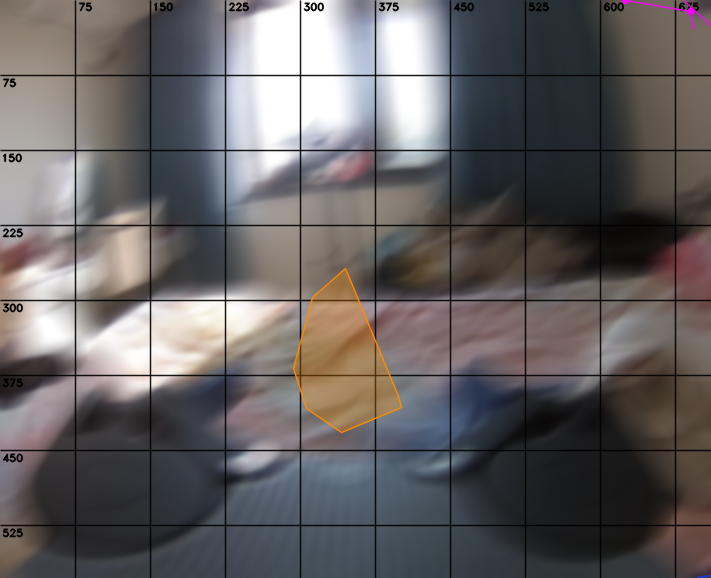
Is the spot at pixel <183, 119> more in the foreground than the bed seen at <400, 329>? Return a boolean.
False
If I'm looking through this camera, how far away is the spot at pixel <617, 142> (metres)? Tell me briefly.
I'd estimate 1.29 meters.
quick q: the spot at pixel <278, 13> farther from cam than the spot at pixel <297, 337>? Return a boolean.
True
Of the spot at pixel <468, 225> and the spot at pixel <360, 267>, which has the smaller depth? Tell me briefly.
Closer: the spot at pixel <468, 225>
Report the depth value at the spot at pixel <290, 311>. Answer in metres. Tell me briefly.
The spot at pixel <290, 311> sits about 0.57 meters away.
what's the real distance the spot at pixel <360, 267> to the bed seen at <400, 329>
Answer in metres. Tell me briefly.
About 1.17 meters apart.
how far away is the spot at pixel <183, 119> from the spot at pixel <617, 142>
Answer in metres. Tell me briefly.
roughly 2.54 meters
